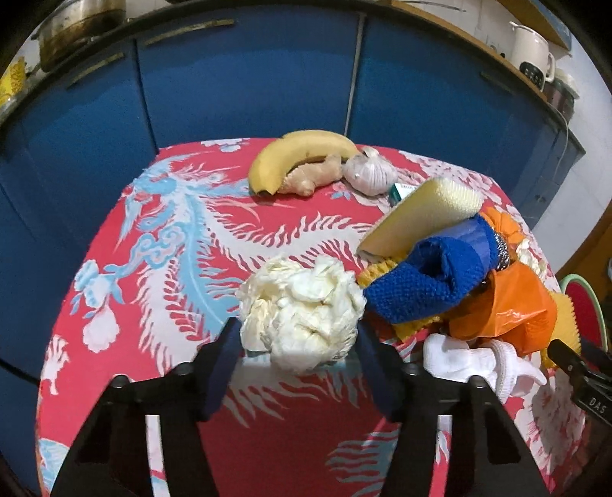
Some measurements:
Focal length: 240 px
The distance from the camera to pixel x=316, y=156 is 0.25 m.
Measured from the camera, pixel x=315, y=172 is 0.21 m away.
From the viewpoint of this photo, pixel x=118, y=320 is 0.13 m away.
